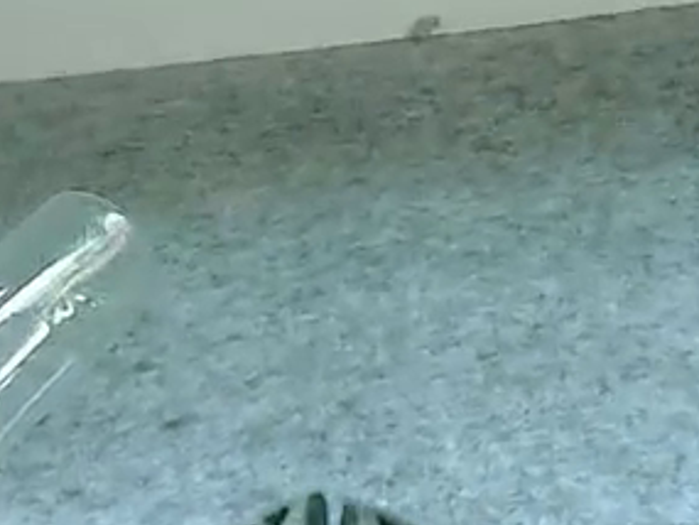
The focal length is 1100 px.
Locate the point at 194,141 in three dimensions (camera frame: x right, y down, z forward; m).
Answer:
(-0.056, -0.044, 0.407)

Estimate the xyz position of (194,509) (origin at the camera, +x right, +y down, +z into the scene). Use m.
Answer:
(-0.037, 0.060, 0.267)

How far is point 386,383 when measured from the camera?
0.293 meters

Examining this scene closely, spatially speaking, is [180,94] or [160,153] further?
[180,94]

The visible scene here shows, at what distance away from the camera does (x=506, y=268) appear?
32.4 centimetres

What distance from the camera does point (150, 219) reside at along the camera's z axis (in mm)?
371

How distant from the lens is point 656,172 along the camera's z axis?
35.2 centimetres

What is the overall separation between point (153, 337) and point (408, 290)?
0.075 metres

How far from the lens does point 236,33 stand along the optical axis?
1.495 feet

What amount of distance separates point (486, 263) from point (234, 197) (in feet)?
0.312

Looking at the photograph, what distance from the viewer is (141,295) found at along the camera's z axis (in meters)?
0.339

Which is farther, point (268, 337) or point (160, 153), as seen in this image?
point (160, 153)

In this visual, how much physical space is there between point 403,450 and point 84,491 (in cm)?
8.0

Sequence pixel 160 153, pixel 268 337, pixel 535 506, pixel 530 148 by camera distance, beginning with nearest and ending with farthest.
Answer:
pixel 535 506, pixel 268 337, pixel 530 148, pixel 160 153

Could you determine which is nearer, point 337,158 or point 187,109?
point 337,158

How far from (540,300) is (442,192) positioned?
0.064m

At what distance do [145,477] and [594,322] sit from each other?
4.96 inches

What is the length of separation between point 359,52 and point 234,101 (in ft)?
0.181

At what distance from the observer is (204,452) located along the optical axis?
0.925ft

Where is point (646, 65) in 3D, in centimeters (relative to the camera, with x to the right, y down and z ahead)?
(10.9, -7.2, 40.4)

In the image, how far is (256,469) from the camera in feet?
0.900

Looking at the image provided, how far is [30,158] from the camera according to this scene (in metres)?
0.413

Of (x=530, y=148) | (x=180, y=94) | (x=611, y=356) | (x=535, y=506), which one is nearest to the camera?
(x=535, y=506)
